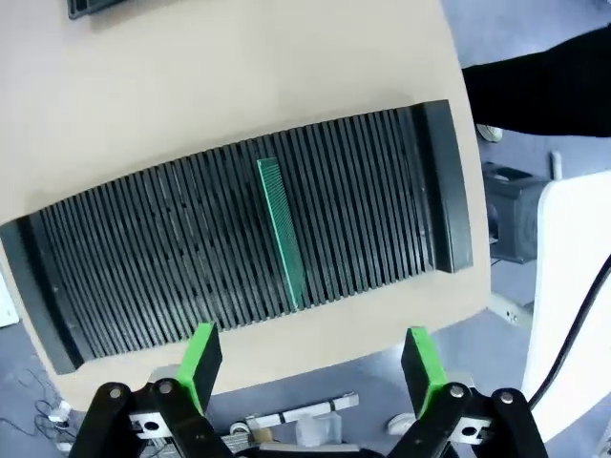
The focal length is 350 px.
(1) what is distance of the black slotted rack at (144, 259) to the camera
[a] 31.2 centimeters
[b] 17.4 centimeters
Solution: [a] 31.2 centimeters
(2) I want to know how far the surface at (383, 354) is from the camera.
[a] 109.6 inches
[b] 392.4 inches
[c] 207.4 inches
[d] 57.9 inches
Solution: [d] 57.9 inches
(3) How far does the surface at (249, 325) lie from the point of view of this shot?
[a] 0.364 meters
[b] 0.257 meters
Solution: [a] 0.364 meters
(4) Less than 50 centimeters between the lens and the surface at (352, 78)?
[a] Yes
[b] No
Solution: [a] Yes
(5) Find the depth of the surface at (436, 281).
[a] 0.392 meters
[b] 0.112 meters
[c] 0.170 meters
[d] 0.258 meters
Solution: [a] 0.392 meters
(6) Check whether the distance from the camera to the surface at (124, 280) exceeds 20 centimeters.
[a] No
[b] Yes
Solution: [b] Yes
